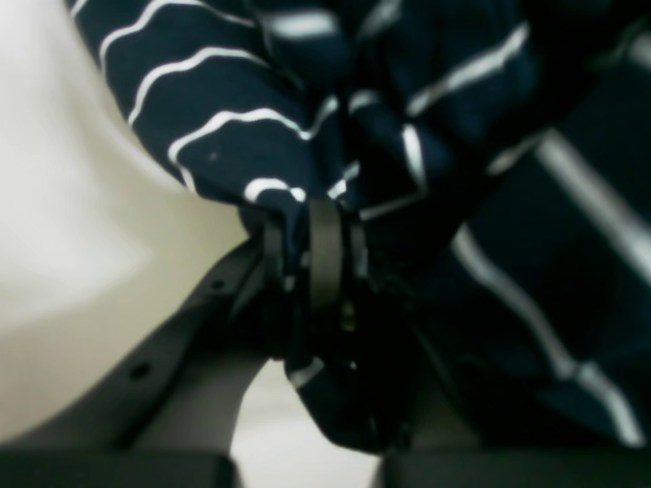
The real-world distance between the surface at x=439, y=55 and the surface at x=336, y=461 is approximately 19 cm.
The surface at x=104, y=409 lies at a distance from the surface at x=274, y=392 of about 14 cm.
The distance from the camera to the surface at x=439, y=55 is 14 cm.
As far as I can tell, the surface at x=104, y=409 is 5 cm from the camera.
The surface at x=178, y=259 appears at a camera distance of 18 cm.
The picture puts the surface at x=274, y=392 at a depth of 18 cm.
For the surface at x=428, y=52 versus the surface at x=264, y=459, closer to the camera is the surface at x=428, y=52.
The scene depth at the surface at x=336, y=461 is 19 cm.
